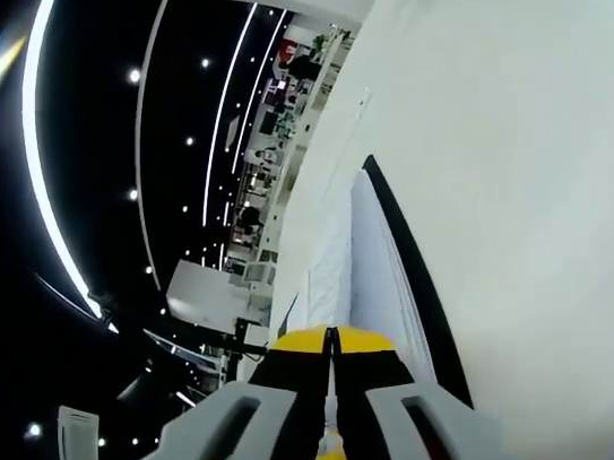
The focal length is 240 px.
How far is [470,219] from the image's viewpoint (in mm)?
114

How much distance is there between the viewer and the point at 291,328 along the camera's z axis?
467mm

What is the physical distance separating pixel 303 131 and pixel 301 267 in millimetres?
2023

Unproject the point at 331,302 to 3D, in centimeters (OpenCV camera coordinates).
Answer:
(2.9, 8.7, 27.6)

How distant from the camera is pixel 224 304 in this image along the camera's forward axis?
452.5 cm

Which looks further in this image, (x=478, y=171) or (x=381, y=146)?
(x=381, y=146)

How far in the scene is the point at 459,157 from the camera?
13.2cm

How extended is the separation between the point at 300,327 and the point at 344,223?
0.213 meters

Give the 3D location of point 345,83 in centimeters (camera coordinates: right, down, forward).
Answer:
(11.1, -45.7, 63.6)

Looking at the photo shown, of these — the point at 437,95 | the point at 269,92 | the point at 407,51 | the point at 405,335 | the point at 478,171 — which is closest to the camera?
the point at 478,171

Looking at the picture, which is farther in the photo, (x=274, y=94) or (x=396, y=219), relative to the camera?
(x=274, y=94)

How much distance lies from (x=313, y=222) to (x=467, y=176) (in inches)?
15.92

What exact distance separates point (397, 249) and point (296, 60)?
4574mm

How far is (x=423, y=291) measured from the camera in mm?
136

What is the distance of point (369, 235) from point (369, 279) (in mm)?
46

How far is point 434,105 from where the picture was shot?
168 mm

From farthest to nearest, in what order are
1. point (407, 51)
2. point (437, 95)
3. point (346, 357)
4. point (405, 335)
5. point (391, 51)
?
1. point (391, 51)
2. point (407, 51)
3. point (437, 95)
4. point (405, 335)
5. point (346, 357)

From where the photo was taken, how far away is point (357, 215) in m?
0.272

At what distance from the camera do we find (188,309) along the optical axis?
14.055 feet

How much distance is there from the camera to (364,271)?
21.6cm

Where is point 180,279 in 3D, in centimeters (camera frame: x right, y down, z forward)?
(-274.9, 107.2, 458.4)

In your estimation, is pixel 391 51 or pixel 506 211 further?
pixel 391 51

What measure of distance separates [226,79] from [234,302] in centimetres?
457.1
